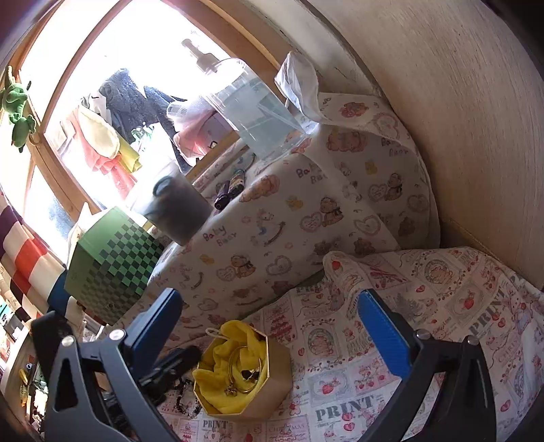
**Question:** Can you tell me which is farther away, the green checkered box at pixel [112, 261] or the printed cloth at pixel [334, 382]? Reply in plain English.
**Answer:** The green checkered box is farther.

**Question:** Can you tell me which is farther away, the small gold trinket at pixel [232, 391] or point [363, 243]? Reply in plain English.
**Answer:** Point [363, 243] is farther.

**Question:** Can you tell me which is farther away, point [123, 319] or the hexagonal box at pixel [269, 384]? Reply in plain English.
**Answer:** Point [123, 319] is farther.

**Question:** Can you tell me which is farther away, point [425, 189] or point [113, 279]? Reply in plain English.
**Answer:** Point [113, 279] is farther.

